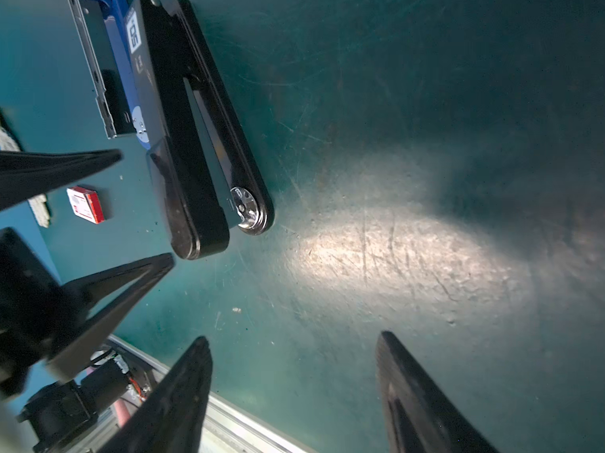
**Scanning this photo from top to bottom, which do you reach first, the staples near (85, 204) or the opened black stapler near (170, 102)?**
the opened black stapler

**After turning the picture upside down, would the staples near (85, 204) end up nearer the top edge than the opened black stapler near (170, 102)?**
yes

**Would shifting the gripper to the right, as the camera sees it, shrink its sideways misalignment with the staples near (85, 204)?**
no

